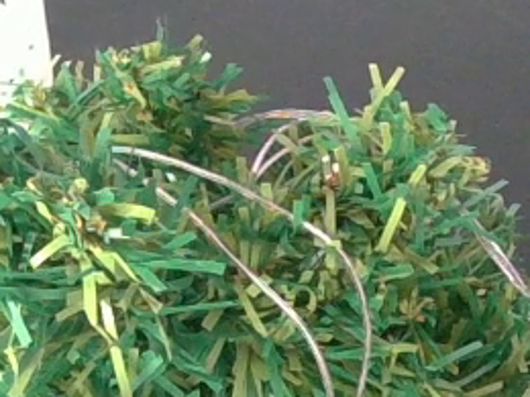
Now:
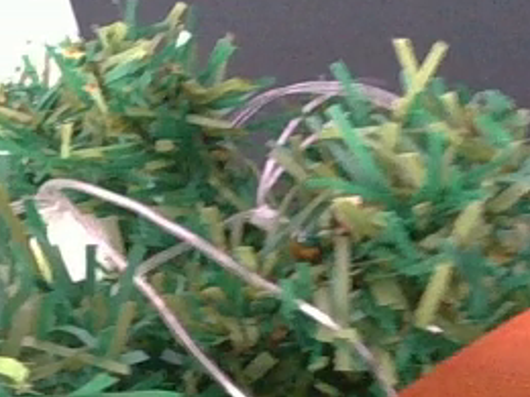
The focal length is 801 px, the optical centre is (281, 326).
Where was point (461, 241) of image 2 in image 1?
[412, 188]
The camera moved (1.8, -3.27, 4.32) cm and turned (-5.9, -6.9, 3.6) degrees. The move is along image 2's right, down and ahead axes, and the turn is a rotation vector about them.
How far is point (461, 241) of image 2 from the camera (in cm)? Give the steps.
Match in image 1: (412, 188)
Lens distortion: small
Without the rotation = (412, 188) rotated by (5.9, 6.9, -3.6) degrees = (506, 85)
Disparity in y = 85 − 241 = -156 px
Pixels from centre = 85 − 326 = -241 px
Depth = (focal length × move down − pixels from centre × move ahead) / disparity = (801 × (-3.27) − (-241) × 4.32) / (-156) = (-2619.27 − (-1041.12)) / (-156) = -1578.15 / (-156) = 10.1 cm
